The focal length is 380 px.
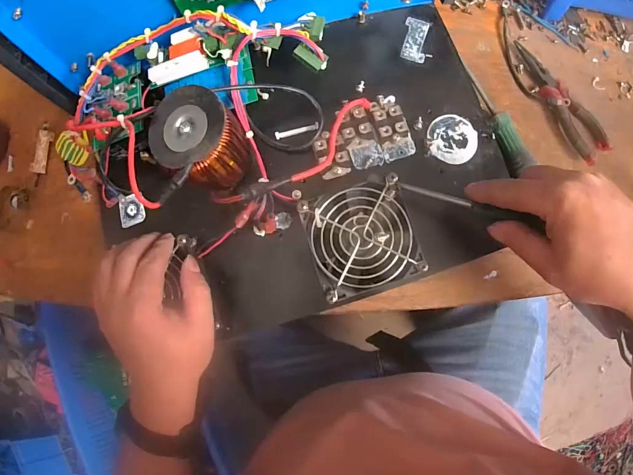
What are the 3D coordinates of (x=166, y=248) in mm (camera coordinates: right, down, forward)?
(-116, 10, 278)

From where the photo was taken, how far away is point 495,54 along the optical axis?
344 millimetres

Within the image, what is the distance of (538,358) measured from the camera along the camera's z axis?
46.1cm

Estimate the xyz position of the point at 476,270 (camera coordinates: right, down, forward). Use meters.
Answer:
(0.144, 0.031, 0.324)

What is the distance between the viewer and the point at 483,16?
35.1 centimetres

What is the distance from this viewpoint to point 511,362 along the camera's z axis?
0.446 metres

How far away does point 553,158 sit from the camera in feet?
1.080

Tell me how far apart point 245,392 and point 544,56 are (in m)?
0.551

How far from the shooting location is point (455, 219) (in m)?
0.311

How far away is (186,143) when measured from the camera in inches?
9.65

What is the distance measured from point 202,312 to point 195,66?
19.1 cm

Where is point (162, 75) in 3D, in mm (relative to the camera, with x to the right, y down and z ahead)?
(-132, -127, 274)

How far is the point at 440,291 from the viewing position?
1.082ft

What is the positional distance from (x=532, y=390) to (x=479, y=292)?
248 millimetres

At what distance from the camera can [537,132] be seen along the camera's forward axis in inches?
13.10
